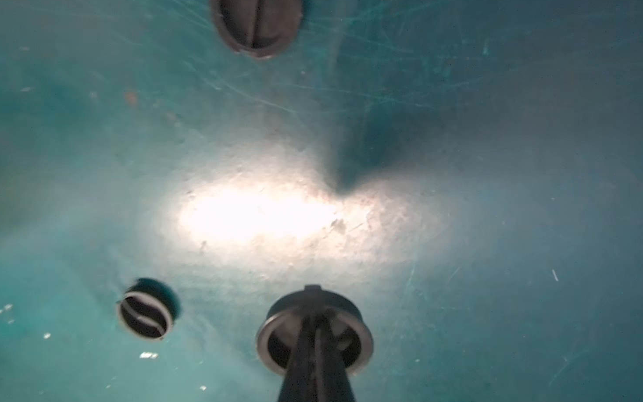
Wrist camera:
Point x=99, y=33 is at a depth of 121 millimetres.
The distance from the camera to point x=494, y=180 is 130 millimetres.
Between point x=427, y=210 and point x=494, y=180, the distance is 29 millimetres.
Looking through the camera, point x=295, y=197 is about 143 millimetres away.
In this image, the depth of point x=139, y=329 is roughly 187 millimetres.
The 3D distance between point x=99, y=33 and point x=295, y=197 comes to 110 millimetres.
